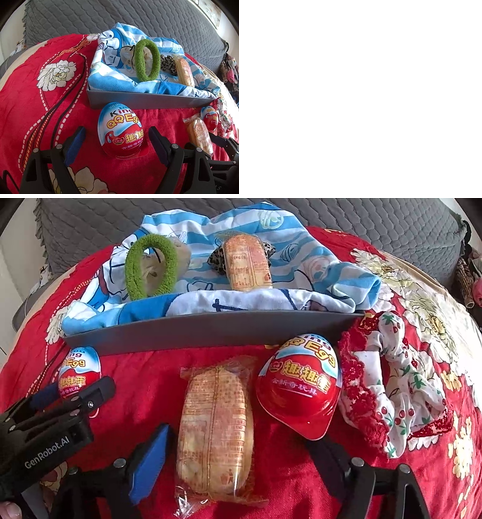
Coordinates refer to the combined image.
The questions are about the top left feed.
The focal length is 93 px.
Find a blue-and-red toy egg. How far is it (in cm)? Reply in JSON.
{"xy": [121, 131], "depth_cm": 8.2}
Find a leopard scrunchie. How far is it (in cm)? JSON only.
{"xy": [168, 65], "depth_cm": 20.0}
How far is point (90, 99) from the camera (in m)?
0.116
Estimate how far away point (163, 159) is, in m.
0.066
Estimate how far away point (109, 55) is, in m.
0.200
